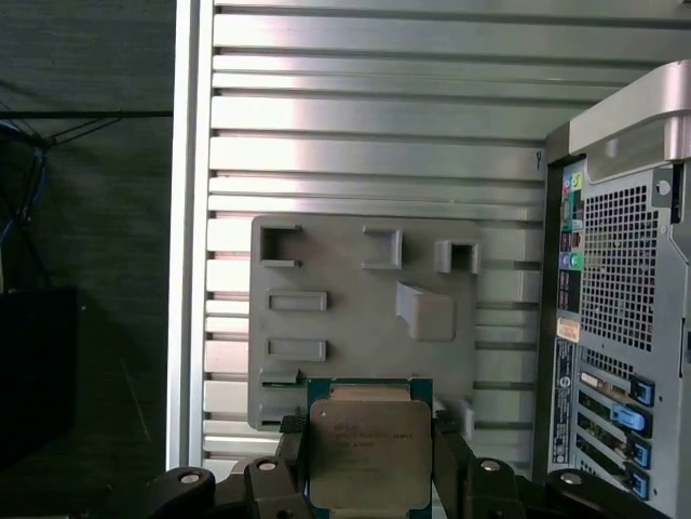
Input: Where along the depth axis is the gray fixture plate at x=367, y=271, counting from the camera? Round it.
Output: 16 inches
Input: Where along the depth axis is the cpu at x=367, y=460, counting from the camera? Round it.
Output: 6 inches
Input: Where along the depth axis is point x=187, y=106, counting from the camera? Round it.
Output: 16 inches
